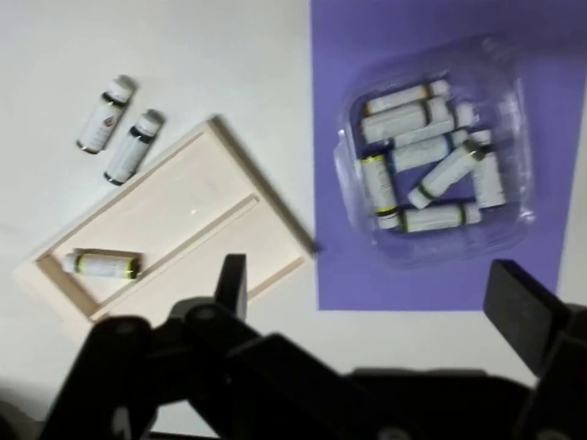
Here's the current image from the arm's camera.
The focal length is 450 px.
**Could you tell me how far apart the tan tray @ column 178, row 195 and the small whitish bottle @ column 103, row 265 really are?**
Approximately 11.3 cm.

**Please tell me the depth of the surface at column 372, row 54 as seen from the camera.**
Approximately 43.1 cm.

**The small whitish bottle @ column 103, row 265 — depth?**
Approximately 48.3 cm.

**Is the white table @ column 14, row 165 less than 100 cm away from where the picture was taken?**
Yes.

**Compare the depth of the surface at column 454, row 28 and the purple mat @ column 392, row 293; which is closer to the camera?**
The surface at column 454, row 28.

